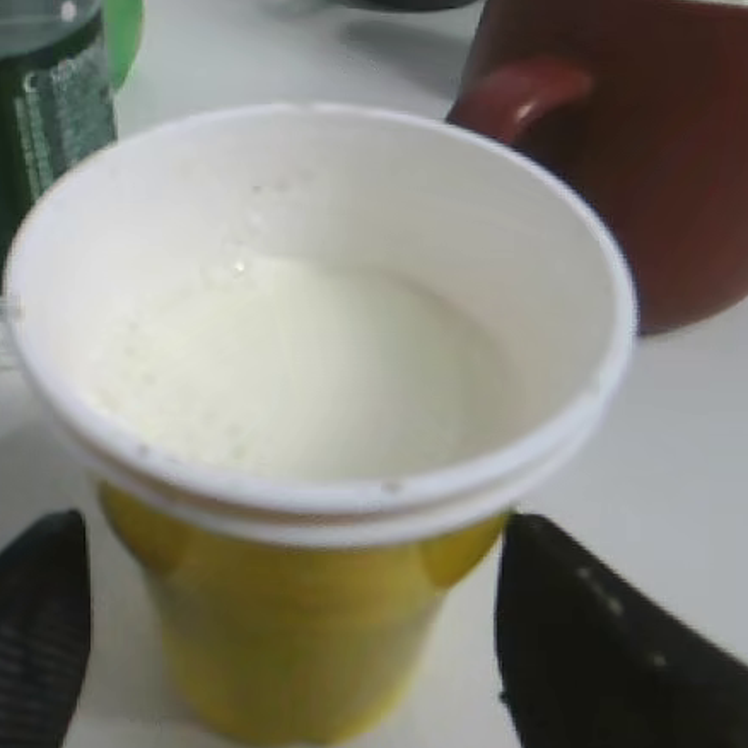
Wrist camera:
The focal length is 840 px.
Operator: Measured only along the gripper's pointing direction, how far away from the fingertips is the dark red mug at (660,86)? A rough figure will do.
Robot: I'd say 3 inches.
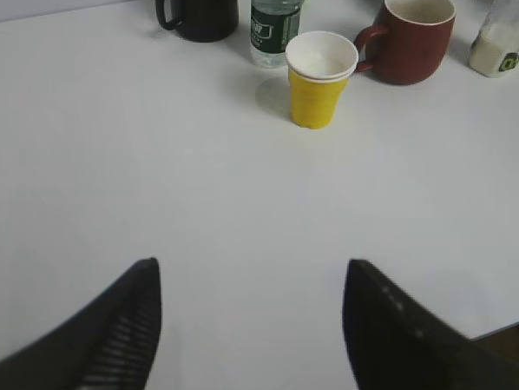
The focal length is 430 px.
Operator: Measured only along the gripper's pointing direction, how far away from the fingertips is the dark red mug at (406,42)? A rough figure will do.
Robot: I'd say 16 inches.
